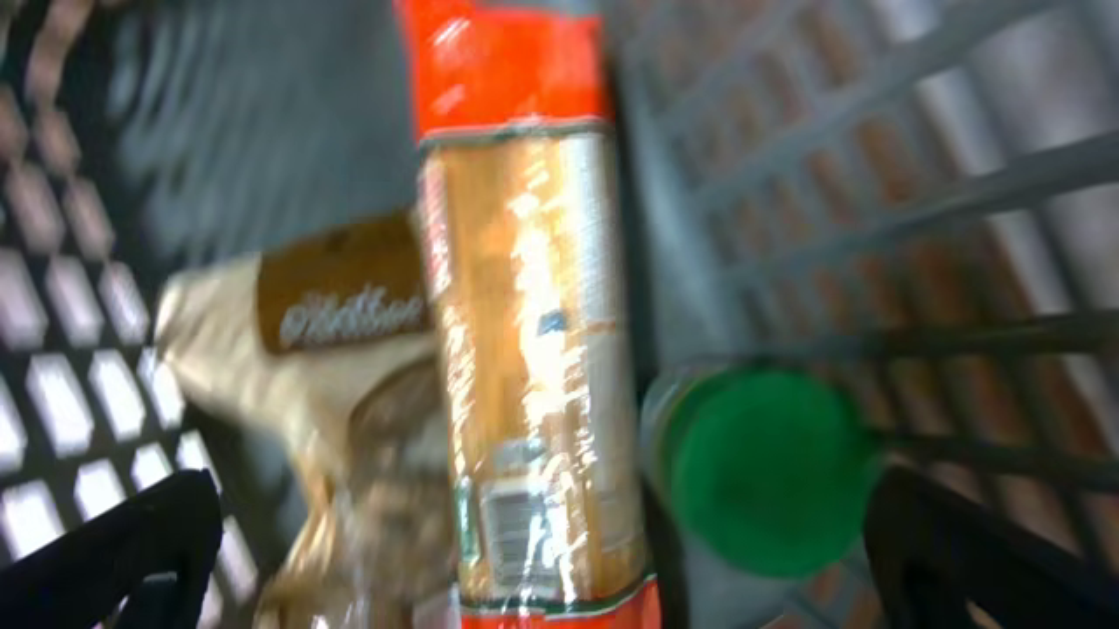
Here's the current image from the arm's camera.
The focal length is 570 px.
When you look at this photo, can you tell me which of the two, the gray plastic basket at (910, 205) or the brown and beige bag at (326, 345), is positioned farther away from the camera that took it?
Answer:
brown and beige bag
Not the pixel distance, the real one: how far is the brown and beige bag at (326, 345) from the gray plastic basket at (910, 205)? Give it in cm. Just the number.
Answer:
20.0
